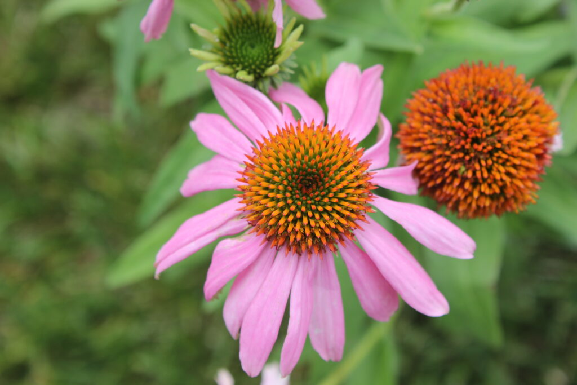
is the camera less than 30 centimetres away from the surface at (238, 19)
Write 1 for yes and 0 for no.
1
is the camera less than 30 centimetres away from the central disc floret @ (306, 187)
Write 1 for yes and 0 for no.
1
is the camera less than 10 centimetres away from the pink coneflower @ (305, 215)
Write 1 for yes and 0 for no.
0
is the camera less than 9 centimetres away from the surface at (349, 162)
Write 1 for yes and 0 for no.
0
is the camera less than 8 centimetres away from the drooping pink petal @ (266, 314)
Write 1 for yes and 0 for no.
0
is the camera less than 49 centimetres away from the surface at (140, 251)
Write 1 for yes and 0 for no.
1
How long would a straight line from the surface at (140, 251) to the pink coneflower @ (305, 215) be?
10.6 centimetres
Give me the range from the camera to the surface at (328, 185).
18.8 centimetres
